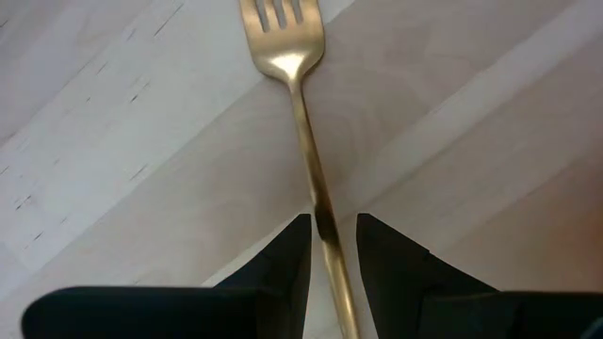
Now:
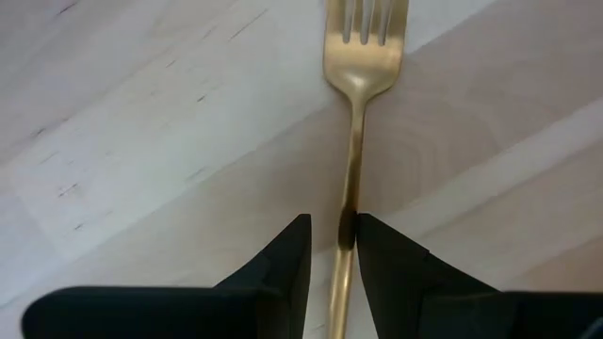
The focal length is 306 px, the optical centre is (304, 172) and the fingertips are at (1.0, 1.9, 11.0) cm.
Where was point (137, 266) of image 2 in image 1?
[99, 267]
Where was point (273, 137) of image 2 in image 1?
[210, 123]
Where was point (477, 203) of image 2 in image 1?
[415, 166]
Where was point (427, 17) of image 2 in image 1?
out of view
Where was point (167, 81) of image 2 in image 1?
[99, 85]
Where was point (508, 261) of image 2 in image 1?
[453, 222]
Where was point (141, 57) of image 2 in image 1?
[72, 66]
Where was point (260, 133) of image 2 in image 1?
[196, 122]
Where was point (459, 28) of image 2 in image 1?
out of view
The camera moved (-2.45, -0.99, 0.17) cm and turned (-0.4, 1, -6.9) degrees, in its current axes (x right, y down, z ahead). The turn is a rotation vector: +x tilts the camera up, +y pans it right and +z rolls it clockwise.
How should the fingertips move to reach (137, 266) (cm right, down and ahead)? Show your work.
Match in image 1: (99, 267)
Lens distortion: small
Without the rotation = (99, 267) rotated by (0.4, -1, 6.9) degrees = (82, 240)
Parallax in x = 82 - 137 = -55 px
Pixels from centre = 82 - 304 = -222 px
Depth = (focal length * move right - pixels from centre * move ahead) / parallax = (306 * (-2.45) - (-222) * 0.17) / (-55) = (-749.7 - (-37.74)) / (-55) = -711.96 / (-55) = 12.9 cm
Right of the camera = (x - centre x) * depth / focal length = (137 - 304) * 12.9 / 306 = -7.0 cm
Down from the camera = (y - centre y) * depth / focal length = (266 - 172) * 12.9 / 306 = 4.0 cm
Offset = (right, down, depth) - fingertips = (-7.0, 4.0, 12.9) - (1.0, 1.9, 11.0) = (-8.0, 2.1, 1.9) cm
Is that point where the fingertips would close? no
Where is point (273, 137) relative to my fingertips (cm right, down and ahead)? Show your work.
Match in image 1: (210, 123)
Lens distortion: small
Without the rotation = (210, 123) rotated by (0.4, -1, 6.9) degrees = (211, 109)
Parallax in x = 211 - 273 = -62 px
Pixels from centre = 211 - 304 = -93 px
Depth = (focal length * move right - pixels from centre * move ahead) / parallax = (306 * (-2.45) - (-93) * 0.17) / (-62) = (-749.7 - (-15.81)) / (-62) = -733.89 / (-62) = 11.8 cm
Right of the camera = (x - centre x) * depth / focal length = (273 - 304) * 11.8 / 306 = -1.2 cm
Down from the camera = (y - centre y) * depth / focal length = (137 - 172) * 11.8 / 306 = -1.3 cm
Offset = (right, down, depth) - fingertips = (-1.2, -1.3, 11.8) - (1.0, 1.9, 11.0) = (-2.2, -3.2, 0.8) cm
Is that point where the fingertips would close? no
